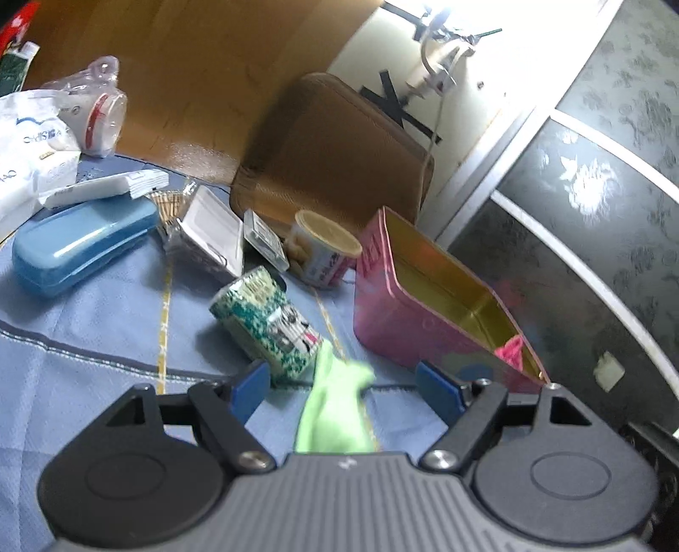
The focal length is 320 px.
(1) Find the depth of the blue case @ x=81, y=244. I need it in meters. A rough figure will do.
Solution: 0.14 m
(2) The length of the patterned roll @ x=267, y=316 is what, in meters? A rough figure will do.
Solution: 0.08 m
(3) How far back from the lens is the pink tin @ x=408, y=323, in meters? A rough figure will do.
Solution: 0.30 m
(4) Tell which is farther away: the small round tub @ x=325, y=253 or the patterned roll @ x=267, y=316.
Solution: the small round tub
